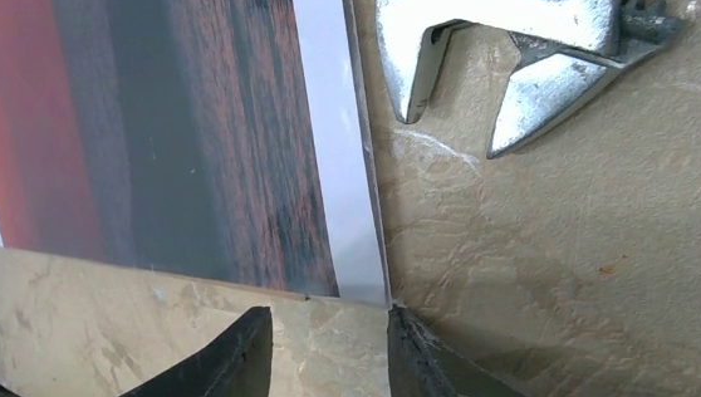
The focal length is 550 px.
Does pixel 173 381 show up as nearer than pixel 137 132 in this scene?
Yes

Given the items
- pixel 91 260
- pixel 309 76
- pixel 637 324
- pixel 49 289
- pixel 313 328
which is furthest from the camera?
pixel 49 289

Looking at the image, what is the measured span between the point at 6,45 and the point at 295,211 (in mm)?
193

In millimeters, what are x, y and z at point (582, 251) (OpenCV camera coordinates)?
(49, 11, 116)

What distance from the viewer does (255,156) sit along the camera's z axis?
16.8cm

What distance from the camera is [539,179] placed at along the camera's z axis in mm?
119

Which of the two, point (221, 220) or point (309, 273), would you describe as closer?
point (309, 273)

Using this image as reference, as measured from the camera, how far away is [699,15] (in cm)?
9.5

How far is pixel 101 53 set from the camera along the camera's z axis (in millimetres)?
209

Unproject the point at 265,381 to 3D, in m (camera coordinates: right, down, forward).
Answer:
(-0.020, 0.042, 0.124)

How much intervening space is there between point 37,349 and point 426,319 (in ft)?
1.013

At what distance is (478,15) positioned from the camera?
0.351 feet

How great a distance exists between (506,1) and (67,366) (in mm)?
325

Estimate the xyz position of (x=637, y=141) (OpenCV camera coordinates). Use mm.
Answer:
(55, -11, 106)

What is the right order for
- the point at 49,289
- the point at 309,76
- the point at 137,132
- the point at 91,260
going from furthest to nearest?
the point at 49,289 > the point at 91,260 > the point at 137,132 > the point at 309,76

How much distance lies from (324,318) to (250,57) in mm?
82

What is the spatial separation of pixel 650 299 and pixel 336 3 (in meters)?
0.098

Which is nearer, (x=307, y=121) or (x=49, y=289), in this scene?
(x=307, y=121)

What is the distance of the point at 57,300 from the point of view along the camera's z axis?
30.3 centimetres

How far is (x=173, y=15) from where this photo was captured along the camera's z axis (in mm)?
178

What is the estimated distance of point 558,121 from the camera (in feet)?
0.349

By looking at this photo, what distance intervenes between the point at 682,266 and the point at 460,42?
0.211ft

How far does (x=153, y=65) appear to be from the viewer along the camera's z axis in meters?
0.191
